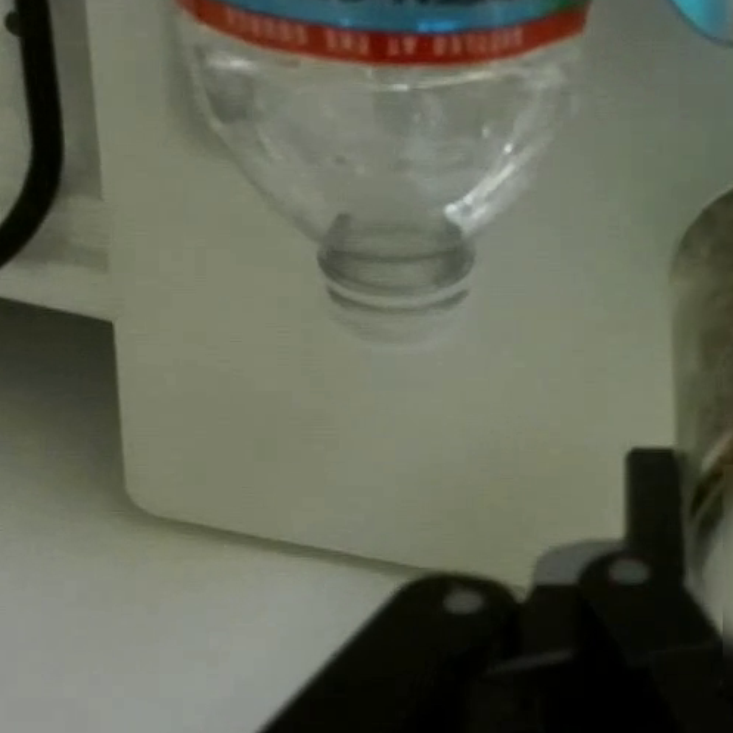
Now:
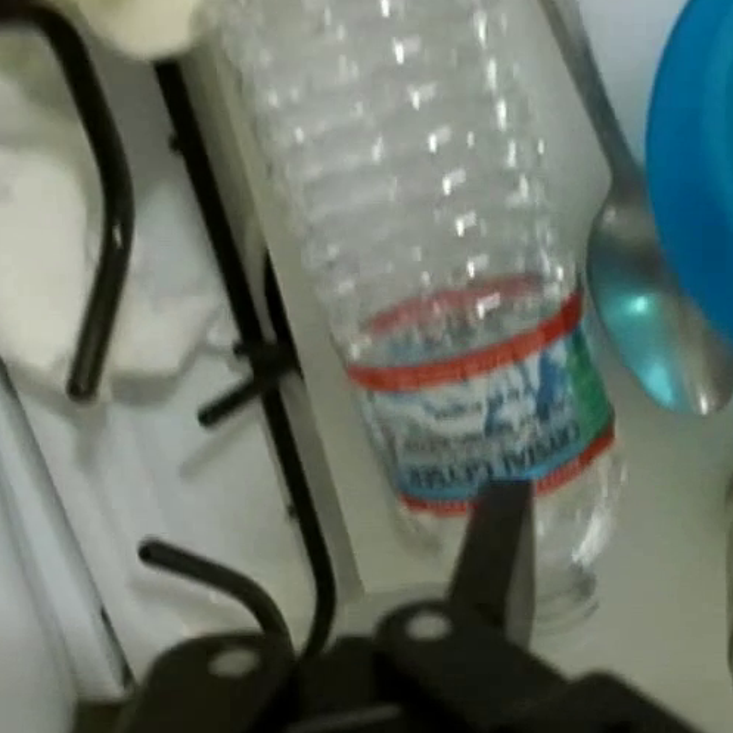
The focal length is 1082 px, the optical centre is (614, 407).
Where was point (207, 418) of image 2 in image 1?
out of view
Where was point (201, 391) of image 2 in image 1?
out of view
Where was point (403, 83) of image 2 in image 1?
out of view
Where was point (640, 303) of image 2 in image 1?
out of view
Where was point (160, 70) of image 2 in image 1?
out of view
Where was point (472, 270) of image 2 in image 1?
out of view
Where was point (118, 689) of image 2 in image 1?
out of view
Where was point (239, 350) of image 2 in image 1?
out of view
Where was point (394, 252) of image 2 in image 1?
out of view
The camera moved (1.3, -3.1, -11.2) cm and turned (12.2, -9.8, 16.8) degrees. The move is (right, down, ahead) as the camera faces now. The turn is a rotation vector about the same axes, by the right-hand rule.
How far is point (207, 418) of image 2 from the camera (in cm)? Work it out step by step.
In image 1: out of view, so can't triangulate
Estimated depth ≈ 30.0 cm
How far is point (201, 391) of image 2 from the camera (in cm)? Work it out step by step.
In image 1: out of view, so can't triangulate
Estimated depth ≈ 35.6 cm
